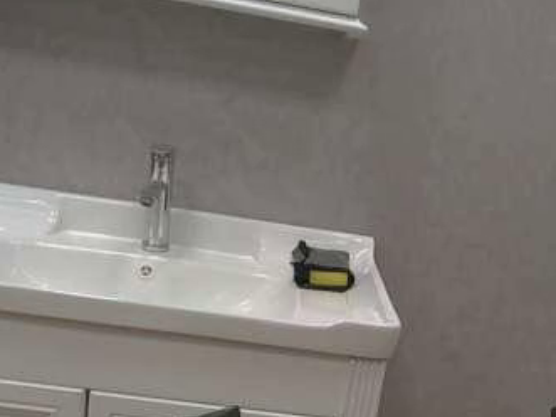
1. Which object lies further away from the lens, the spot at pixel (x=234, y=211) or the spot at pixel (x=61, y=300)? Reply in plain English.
Between the spot at pixel (x=234, y=211) and the spot at pixel (x=61, y=300), the greater distance from the camera belongs to the spot at pixel (x=234, y=211).
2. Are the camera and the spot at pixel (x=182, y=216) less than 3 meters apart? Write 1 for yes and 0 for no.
1
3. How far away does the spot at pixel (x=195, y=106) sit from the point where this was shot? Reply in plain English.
Along the camera's viewing axis, the spot at pixel (x=195, y=106) is 1.22 meters out.
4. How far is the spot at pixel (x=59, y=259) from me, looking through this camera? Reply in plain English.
The distance between the camera and the spot at pixel (x=59, y=259) comes out to 1.14 meters.
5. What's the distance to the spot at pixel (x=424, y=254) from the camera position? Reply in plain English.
The range from the camera to the spot at pixel (x=424, y=254) is 1.25 meters.
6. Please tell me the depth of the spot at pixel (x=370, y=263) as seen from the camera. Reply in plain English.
In this image, the depth of the spot at pixel (x=370, y=263) is roughly 1.15 meters.
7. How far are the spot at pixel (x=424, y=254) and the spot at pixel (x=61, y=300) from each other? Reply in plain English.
The spot at pixel (x=424, y=254) and the spot at pixel (x=61, y=300) are 0.70 meters apart.
